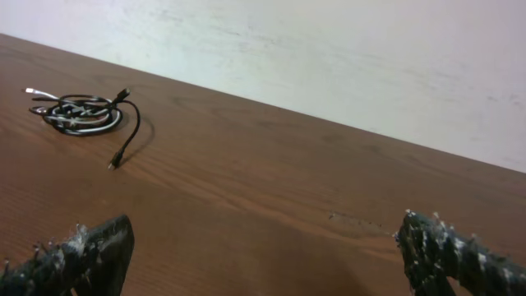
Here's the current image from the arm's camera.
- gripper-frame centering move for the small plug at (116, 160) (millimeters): left 200 and down 97
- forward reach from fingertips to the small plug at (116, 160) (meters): 0.250
